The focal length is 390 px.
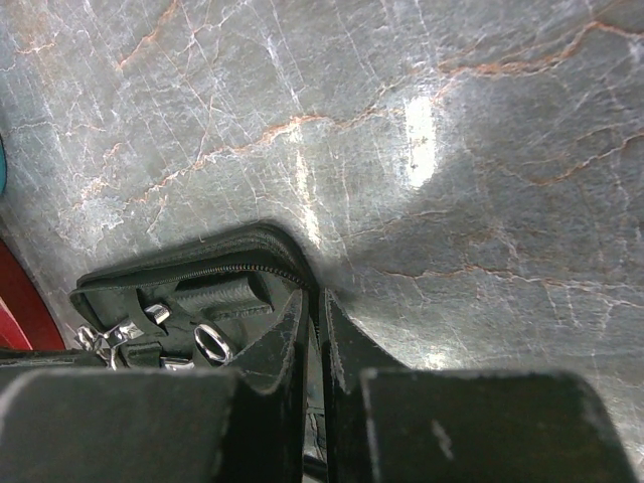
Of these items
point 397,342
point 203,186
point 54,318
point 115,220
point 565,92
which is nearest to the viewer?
point 565,92

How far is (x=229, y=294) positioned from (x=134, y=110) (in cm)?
8.9

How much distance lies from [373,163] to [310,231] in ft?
0.124

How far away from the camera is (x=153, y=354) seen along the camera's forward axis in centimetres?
25.2

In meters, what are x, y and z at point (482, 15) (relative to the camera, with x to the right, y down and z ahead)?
(0.036, -0.050, 0.086)

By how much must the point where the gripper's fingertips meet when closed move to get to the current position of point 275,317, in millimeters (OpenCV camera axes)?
(-11, 0, -38)

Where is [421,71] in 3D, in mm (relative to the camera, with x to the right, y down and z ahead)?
(25, -43, 98)

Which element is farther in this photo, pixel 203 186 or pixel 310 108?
pixel 203 186

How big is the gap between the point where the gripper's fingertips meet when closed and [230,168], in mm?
59

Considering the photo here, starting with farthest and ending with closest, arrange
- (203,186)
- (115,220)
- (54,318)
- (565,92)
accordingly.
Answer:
(54,318) → (115,220) → (203,186) → (565,92)

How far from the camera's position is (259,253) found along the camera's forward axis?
0.500 feet

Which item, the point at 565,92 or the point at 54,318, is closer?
the point at 565,92

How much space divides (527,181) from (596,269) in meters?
0.028

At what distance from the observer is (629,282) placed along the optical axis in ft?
0.307

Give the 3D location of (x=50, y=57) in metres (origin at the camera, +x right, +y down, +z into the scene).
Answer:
(-0.127, -0.087, 0.184)

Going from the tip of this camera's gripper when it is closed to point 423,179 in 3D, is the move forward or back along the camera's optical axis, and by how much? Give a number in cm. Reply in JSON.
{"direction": "back", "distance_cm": 3.8}

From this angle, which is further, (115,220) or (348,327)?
(115,220)

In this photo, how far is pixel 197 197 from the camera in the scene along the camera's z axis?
17.0 centimetres

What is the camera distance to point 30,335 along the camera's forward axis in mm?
359

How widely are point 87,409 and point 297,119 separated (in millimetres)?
107

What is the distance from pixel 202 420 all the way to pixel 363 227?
9.6 cm

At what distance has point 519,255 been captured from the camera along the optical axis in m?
0.105

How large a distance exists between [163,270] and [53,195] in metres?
0.115

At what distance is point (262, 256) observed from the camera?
15.1cm

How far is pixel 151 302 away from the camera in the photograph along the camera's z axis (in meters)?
0.221

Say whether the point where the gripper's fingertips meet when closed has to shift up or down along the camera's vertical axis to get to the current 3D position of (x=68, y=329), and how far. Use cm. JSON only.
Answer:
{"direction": "down", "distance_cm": 6.1}

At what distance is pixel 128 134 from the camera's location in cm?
17.7
